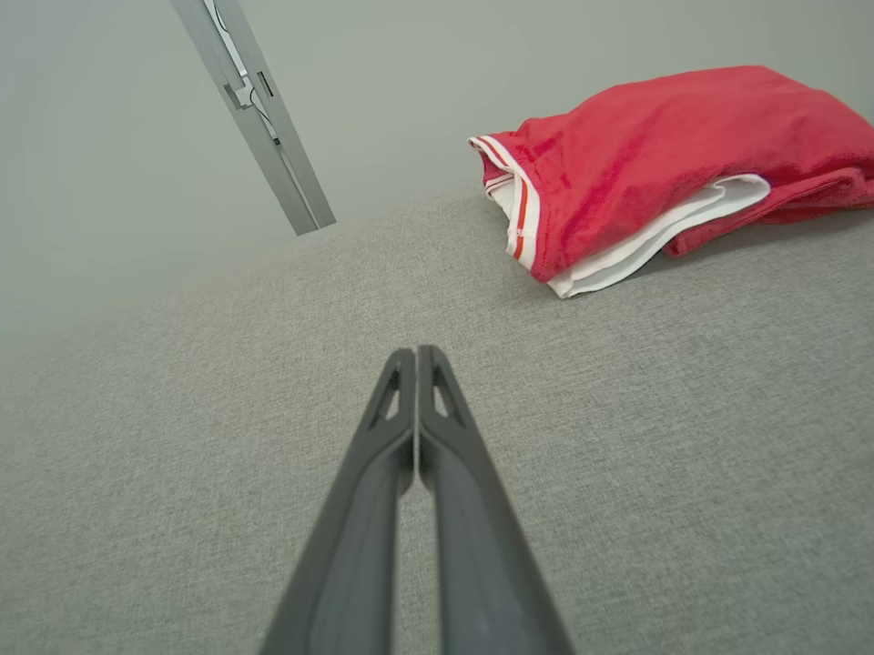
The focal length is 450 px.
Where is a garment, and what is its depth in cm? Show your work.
Pixel: (675, 164)
Opposite edges: (506, 217), (859, 116)
Span in pixels = √((859 - 506)² + (217 - 116)²) = 367 px
Real span ≈ 19.8 cm
Distance from the camera = focal length × real span / span in pixels = 450 × 19.8 / 367 = 24.3 cm
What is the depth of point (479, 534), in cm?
6.2
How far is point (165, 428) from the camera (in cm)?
27.9
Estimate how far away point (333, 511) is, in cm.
6.5
